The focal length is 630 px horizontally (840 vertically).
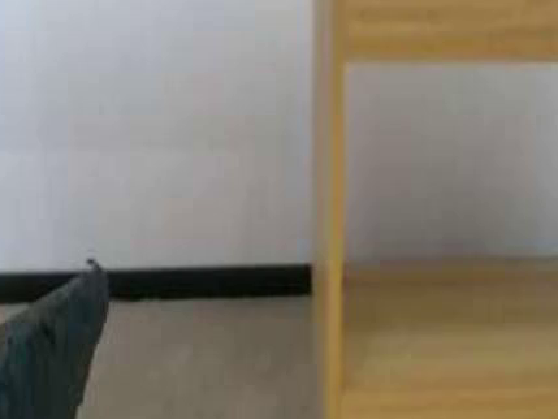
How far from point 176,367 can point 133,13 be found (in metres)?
0.508

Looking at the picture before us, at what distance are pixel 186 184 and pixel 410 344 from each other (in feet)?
1.843

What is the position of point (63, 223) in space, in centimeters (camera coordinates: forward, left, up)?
(129.8, 43.2, -2.3)

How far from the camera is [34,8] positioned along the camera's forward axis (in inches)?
48.36

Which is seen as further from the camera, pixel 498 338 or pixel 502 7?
pixel 498 338

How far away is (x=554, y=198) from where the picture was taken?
128.8 cm

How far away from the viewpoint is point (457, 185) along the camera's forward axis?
4.209 feet

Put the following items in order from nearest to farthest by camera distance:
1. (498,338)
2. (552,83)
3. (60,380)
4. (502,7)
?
(60,380), (502,7), (498,338), (552,83)

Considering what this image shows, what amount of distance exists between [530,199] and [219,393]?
71.6cm

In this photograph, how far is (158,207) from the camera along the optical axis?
129.6 cm

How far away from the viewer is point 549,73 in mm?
1240

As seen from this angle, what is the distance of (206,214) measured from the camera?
1.299 m

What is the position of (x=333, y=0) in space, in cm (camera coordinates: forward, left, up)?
(70.9, -6.0, 17.0)

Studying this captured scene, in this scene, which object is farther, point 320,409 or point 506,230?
point 506,230

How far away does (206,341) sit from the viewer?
1157 millimetres

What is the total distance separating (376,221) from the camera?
1298 mm

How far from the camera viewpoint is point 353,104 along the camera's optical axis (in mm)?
1253

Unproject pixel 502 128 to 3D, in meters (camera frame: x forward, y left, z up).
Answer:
(1.260, -0.448, 0.122)

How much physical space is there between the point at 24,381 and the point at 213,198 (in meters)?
1.205

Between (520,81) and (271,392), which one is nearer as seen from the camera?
(271,392)

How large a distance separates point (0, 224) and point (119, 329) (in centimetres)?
30.4

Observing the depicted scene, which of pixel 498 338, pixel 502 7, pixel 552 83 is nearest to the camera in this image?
pixel 502 7

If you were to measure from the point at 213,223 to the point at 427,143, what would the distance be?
1.464ft
